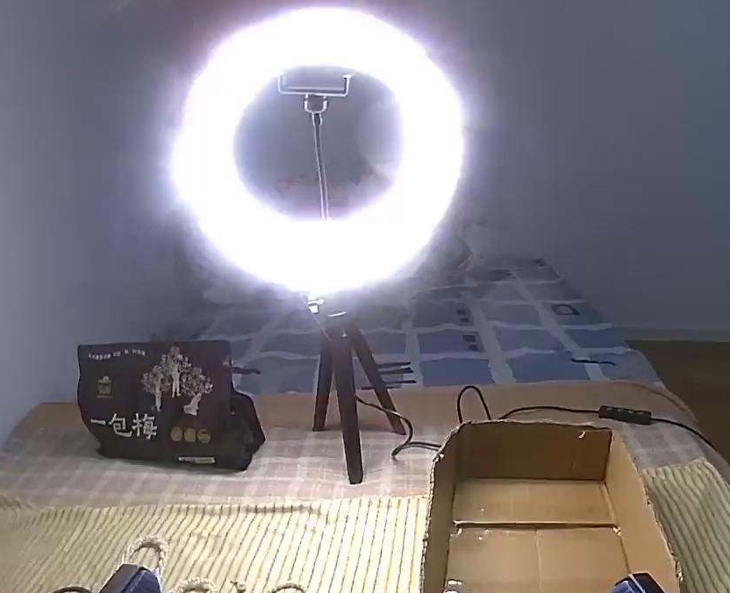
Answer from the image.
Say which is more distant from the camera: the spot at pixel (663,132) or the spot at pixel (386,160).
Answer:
the spot at pixel (663,132)
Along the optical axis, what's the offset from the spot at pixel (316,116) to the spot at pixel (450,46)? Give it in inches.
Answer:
45.4 in
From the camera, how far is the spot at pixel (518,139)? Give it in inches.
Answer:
67.5 in
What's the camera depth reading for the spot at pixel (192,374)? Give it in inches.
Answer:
22.9 in
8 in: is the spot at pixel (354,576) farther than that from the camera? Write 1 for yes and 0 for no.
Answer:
1
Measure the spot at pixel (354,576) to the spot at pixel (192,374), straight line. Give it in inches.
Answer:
11.8 in
